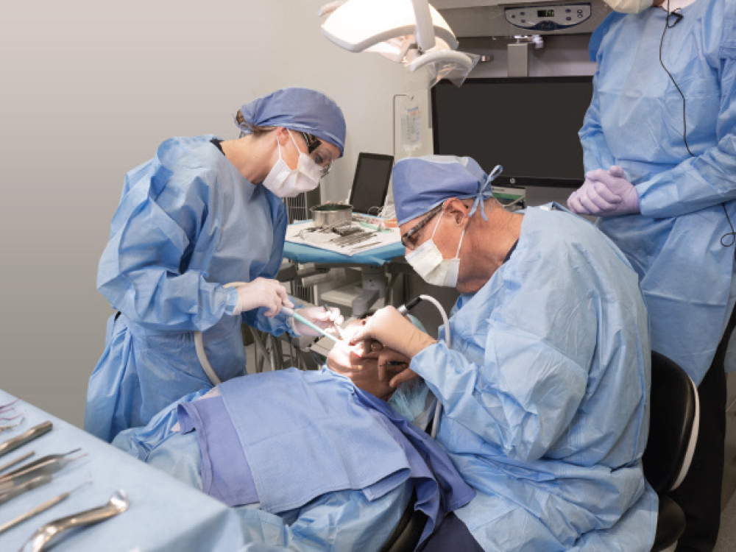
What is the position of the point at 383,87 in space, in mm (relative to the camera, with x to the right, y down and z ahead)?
(74, -918, 3385)

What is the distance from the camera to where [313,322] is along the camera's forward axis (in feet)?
6.40

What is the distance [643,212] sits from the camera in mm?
1795

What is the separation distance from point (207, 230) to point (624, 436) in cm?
105

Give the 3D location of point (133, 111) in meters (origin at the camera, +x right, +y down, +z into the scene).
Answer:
(-0.99, -0.70, 2.93)

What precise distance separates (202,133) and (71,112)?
2.02 ft

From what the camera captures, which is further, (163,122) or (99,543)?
(163,122)

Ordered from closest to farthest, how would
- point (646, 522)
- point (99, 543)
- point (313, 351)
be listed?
point (99, 543), point (646, 522), point (313, 351)

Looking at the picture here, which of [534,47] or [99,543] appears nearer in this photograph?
[99,543]

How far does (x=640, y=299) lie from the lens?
1.38 meters

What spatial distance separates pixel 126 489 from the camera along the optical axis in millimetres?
863

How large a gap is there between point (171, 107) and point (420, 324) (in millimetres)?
1804

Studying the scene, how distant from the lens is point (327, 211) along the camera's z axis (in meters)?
2.92

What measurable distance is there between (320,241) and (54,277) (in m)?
1.08

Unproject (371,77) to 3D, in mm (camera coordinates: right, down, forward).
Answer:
(16, -976, 3414)

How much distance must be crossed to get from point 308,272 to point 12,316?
1.16 meters

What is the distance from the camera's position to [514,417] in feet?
4.07

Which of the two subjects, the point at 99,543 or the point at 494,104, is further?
the point at 494,104

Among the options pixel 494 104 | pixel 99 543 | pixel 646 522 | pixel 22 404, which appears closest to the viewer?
pixel 99 543

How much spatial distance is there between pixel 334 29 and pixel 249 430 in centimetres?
88

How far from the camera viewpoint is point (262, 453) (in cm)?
128

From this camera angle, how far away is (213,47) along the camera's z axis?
3.19 metres

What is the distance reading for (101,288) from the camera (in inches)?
63.2
